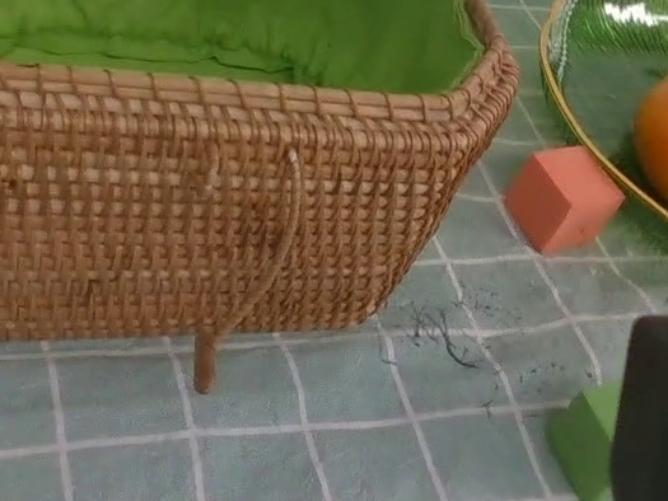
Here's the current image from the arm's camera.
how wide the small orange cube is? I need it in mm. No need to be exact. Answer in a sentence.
I'd put it at 49 mm.
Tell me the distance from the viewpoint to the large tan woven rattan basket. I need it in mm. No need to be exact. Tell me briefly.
About 380 mm.
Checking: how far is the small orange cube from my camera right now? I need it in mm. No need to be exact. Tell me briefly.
Close to 551 mm.
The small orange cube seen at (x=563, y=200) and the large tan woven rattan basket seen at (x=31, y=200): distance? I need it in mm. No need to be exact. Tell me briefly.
Looks like 279 mm.
